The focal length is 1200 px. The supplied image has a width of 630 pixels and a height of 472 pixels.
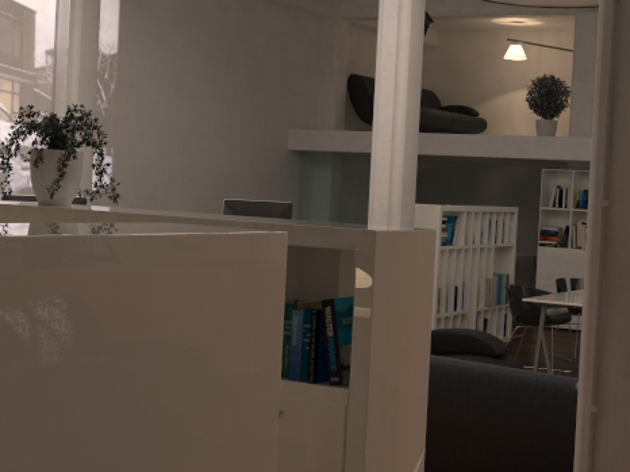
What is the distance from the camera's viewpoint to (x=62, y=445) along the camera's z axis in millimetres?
3328

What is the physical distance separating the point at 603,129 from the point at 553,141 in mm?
12741

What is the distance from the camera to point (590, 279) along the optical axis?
18.0ft

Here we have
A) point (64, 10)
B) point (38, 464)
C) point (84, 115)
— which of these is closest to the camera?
point (38, 464)

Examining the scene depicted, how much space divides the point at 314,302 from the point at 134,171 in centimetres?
1245

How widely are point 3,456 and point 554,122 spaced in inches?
680

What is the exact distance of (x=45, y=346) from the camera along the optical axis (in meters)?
3.25

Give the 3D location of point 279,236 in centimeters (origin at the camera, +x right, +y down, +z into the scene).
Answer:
(-12, 0, 415)

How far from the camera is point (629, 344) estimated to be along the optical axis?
17.7ft

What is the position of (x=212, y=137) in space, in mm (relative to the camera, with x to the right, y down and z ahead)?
(-1563, -1527, 18717)

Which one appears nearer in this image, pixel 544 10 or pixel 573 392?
pixel 573 392

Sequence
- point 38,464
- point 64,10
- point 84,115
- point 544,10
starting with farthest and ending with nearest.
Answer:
1. point 544,10
2. point 64,10
3. point 84,115
4. point 38,464

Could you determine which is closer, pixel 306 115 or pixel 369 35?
pixel 306 115

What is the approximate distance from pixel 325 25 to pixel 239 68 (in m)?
2.57

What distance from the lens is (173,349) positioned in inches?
146

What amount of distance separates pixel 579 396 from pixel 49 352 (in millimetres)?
3033

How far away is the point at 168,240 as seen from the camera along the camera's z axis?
365cm

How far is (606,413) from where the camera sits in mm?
5454

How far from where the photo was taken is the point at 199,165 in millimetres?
18481

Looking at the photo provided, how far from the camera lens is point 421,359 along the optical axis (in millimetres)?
5137

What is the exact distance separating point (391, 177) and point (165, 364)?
31.8 feet

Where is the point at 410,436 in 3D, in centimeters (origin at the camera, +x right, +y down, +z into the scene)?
(41, 85, 510)

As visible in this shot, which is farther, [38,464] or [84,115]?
[84,115]
